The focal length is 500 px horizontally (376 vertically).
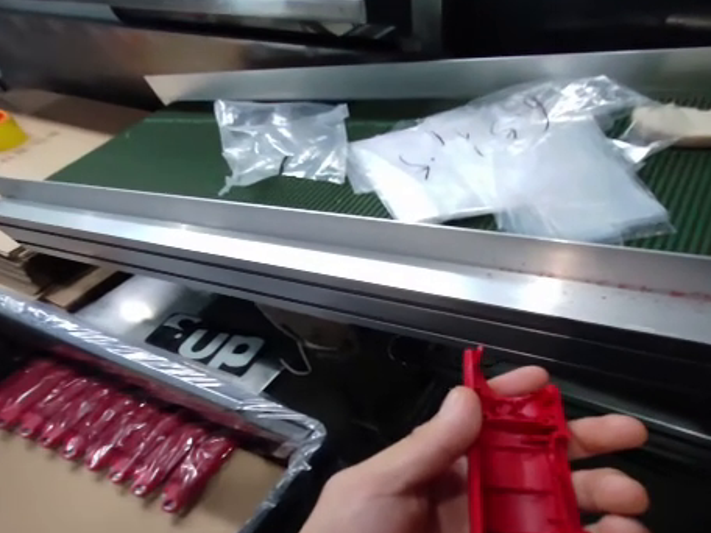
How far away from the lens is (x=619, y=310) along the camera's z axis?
0.895ft

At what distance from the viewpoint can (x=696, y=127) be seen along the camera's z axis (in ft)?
1.264

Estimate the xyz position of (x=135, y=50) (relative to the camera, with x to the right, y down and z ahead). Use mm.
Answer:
(-349, -450, 896)

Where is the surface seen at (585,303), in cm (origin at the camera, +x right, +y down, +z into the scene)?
(13.4, 2.9, 28.4)

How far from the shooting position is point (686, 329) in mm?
254

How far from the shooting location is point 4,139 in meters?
0.922

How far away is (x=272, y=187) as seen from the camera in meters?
0.500

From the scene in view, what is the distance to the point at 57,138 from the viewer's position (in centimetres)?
94.7

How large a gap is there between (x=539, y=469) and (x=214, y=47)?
2.873 feet

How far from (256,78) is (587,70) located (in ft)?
1.448

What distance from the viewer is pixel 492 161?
417mm

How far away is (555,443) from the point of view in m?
0.163

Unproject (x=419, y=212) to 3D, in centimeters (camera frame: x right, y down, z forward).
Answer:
(4.9, -5.3, 38.8)

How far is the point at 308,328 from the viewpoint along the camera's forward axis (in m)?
0.474
